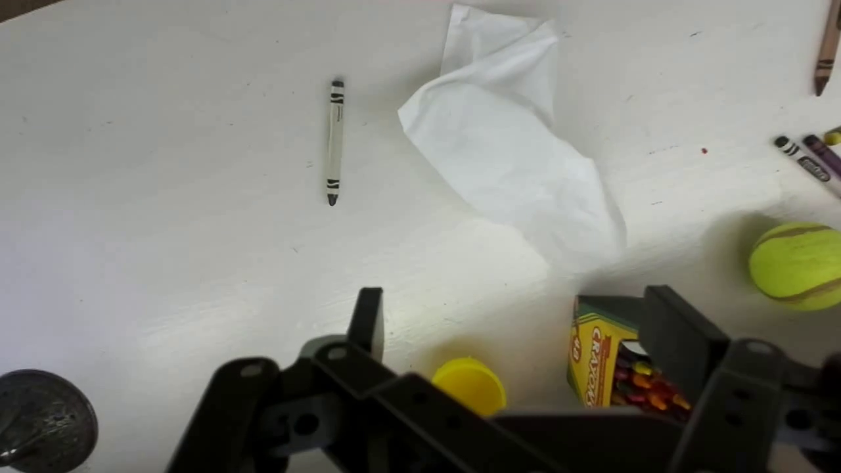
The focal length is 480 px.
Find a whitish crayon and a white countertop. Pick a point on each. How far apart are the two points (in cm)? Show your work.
Whitish crayon: at (334, 140), depth ≈ 35.6 cm
White countertop: at (196, 276), depth ≈ 37.7 cm
Difference in the image plane ≈ 15.1 cm
Depth difference = 37.7 − 35.6 = 2.1 cm
Total distance = √(difference in the image plane² + depth difference²) = √(15.1² + 2.1²) = 15.2 cm
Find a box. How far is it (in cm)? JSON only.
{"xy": [590, 360], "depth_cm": 34.1}
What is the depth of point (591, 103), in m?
0.35
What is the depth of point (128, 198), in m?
0.36
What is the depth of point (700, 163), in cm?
36.2
